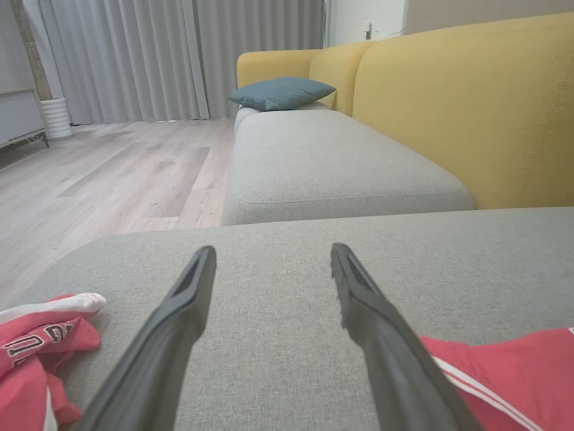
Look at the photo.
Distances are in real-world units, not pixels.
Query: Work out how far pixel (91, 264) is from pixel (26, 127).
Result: 274.8 cm.
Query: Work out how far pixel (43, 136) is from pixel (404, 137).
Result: 297.9 cm.
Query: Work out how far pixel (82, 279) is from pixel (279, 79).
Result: 175.8 cm.
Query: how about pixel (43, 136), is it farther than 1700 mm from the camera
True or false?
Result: True.
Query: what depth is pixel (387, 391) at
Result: 6.2 cm.
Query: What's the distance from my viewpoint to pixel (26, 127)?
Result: 222.8 cm.
